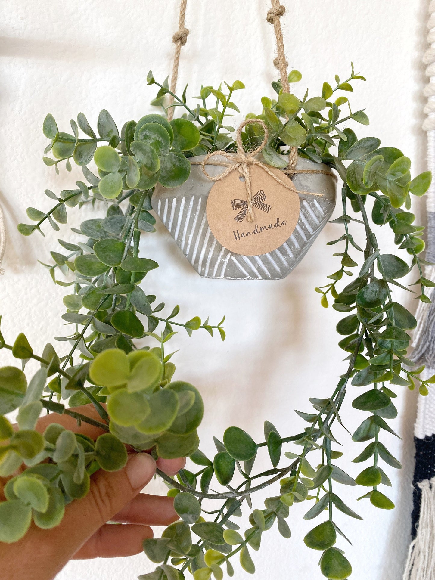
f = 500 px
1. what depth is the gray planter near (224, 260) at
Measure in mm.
Maybe 344 millimetres.
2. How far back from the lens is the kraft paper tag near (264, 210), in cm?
31.9 centimetres.
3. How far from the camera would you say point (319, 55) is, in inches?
I'd say 17.3 inches.
